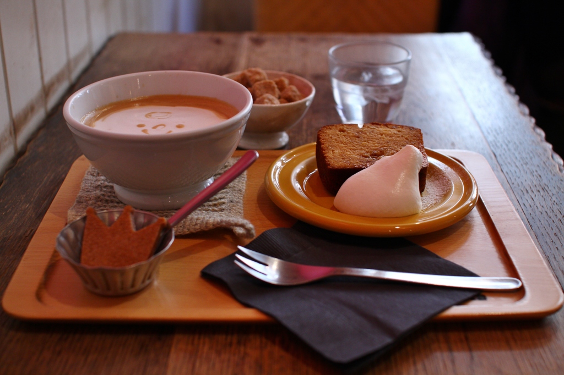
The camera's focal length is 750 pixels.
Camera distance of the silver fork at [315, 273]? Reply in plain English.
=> 42.8 centimeters, roughly.
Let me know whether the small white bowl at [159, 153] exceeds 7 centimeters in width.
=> Yes
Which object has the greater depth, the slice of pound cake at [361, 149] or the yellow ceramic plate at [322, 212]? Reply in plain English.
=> That's the slice of pound cake.
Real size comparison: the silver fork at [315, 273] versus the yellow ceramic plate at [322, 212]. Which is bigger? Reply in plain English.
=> The silver fork is the larger one.
